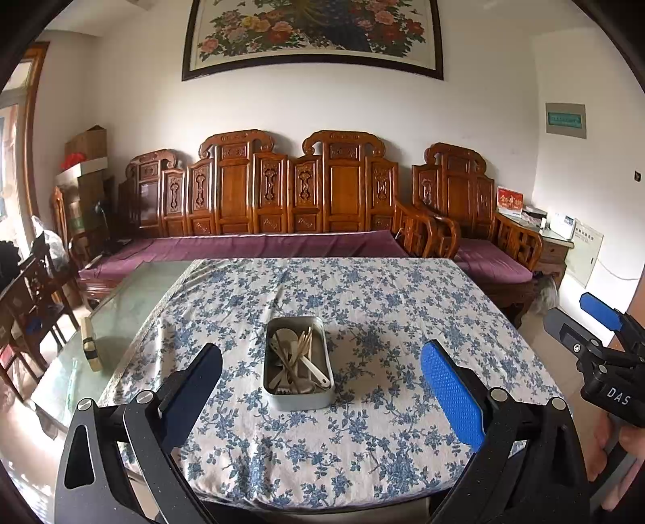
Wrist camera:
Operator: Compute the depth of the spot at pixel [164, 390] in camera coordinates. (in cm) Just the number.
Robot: 7
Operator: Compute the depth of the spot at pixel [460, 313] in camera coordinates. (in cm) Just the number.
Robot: 64
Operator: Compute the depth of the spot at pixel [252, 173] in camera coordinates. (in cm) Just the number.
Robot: 143
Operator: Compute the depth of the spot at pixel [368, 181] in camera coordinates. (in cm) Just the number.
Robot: 146
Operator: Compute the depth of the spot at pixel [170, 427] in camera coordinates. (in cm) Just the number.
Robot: 6
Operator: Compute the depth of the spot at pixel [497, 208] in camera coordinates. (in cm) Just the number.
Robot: 150
